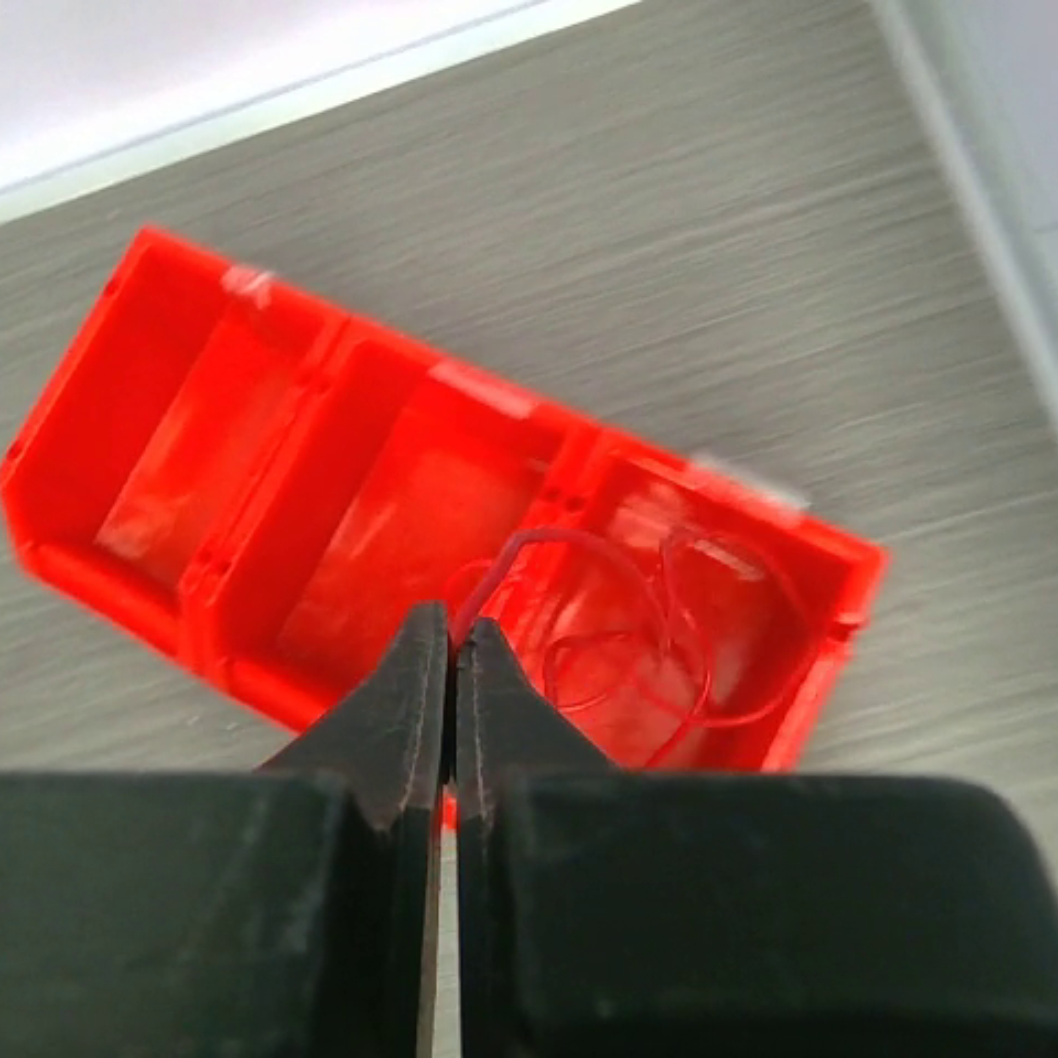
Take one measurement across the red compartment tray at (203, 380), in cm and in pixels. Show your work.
Physical span ≈ 35.8 cm
Edge pixels: (42, 397), (804, 732)
Apparent span = √((804 − 42)² + (732 − 397)²) = 832 px
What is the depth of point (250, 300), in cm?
39.3
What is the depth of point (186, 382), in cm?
46.7
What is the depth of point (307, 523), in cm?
40.7
